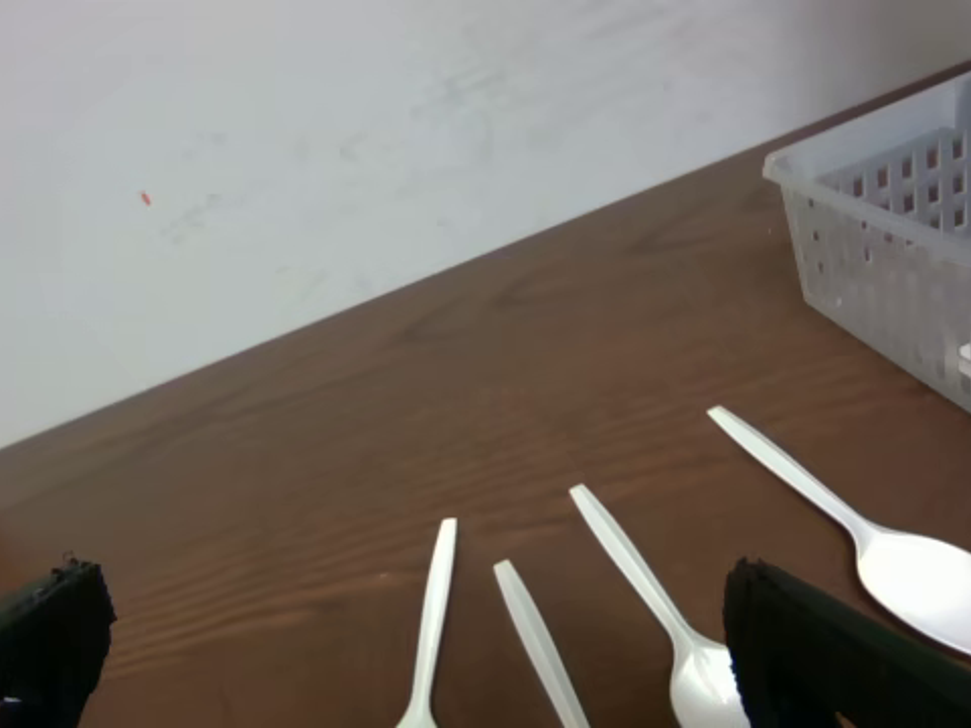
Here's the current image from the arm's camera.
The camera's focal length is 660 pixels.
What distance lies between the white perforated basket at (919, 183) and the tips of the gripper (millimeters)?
Close to 399 millimeters.
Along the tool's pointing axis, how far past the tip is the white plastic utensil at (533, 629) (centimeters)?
Roughly 12.7 centimeters.
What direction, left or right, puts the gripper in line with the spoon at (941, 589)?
Looks like right.
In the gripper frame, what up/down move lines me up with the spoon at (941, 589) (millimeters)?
For the arm to point straight at the spoon at (941, 589), its up/down shift in the end effector's frame is 92 millimeters down.
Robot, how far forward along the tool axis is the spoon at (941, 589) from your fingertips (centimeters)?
9.3 centimeters in the pointing direction.
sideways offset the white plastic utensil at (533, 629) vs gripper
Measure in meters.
Roughly 0.052 meters to the right for the white plastic utensil at (533, 629).
